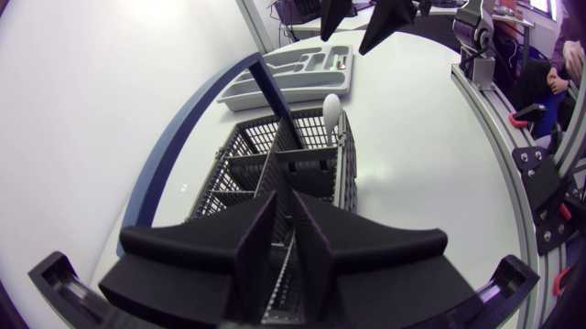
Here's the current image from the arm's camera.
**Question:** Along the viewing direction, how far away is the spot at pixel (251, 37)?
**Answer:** Around 1233 mm.

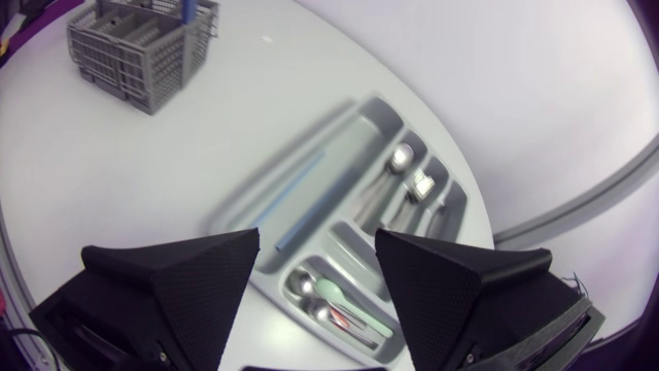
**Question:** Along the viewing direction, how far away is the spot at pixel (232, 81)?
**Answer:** Around 343 mm.

